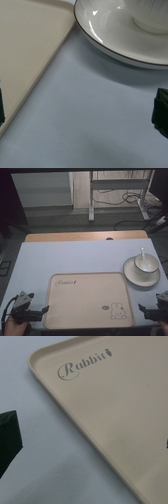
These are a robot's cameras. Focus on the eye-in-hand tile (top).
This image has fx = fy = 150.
From the camera, how far is pixel [24, 33]? (Unit: inches) Return JSON.
=> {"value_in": 8.3}
Tell me the distance from the camera to the saucer near [112, 38]. (Unit: inches) Return JSON.
=> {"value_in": 8.2}
What's the camera's distance to pixel [134, 124]? (Unit: inches) Return JSON.
=> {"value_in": 6.1}
Is pixel [165, 80] in excess of 10 in from the lens? Return JSON.
=> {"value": false}
Compared to pixel [128, 138], how much farther from the lens is pixel [162, 40]? (Unit: inches) Return JSON.
=> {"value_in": 2.5}
